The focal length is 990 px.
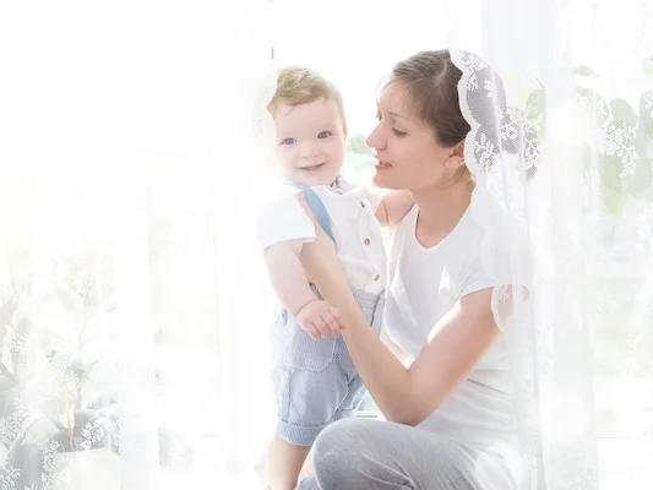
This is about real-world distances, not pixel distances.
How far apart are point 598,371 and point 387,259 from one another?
49 cm

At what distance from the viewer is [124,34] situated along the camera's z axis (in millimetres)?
1838

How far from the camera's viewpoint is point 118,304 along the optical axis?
6.13ft

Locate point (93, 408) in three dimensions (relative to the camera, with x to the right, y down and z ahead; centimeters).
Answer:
(-45, 32, 192)

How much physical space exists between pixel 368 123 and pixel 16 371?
36.8 inches

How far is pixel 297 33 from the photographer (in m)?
2.13

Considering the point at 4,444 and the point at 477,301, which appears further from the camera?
the point at 4,444

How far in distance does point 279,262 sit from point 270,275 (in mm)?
32

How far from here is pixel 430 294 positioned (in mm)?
1777

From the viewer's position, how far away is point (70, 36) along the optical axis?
6.09ft

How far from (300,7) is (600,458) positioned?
3.67 ft

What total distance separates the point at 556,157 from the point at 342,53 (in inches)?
30.9

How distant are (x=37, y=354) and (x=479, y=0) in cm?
106

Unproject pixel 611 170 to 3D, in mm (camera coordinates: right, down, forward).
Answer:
(435, -113, 1510)

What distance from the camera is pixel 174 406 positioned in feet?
6.39

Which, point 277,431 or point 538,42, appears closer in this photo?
point 538,42

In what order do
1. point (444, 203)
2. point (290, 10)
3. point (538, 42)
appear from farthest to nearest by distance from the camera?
point (290, 10) → point (444, 203) → point (538, 42)

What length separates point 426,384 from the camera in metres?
1.63

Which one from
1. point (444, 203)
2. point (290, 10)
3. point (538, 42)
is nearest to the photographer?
point (538, 42)

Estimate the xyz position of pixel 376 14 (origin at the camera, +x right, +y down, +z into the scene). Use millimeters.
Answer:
(110, -506, 2172)

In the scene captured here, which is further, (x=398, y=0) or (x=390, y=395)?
(x=398, y=0)

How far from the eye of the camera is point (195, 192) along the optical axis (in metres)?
1.92

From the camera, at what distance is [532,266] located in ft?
4.98
